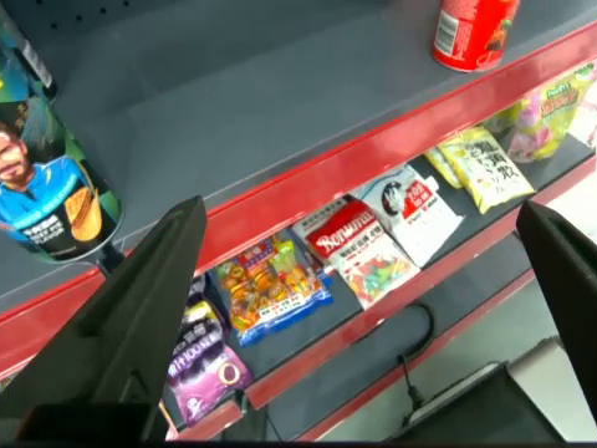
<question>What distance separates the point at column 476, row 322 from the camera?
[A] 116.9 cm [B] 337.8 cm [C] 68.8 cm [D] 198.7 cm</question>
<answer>[A] 116.9 cm</answer>
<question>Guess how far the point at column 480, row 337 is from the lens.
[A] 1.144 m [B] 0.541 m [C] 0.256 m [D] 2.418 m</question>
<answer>[A] 1.144 m</answer>
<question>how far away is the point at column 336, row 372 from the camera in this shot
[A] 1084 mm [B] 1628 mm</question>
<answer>[A] 1084 mm</answer>
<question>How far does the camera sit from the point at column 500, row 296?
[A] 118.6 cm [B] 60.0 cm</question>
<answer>[A] 118.6 cm</answer>
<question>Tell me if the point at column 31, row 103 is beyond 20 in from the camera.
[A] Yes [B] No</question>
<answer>[B] No</answer>
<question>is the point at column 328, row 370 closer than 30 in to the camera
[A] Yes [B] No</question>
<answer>[B] No</answer>
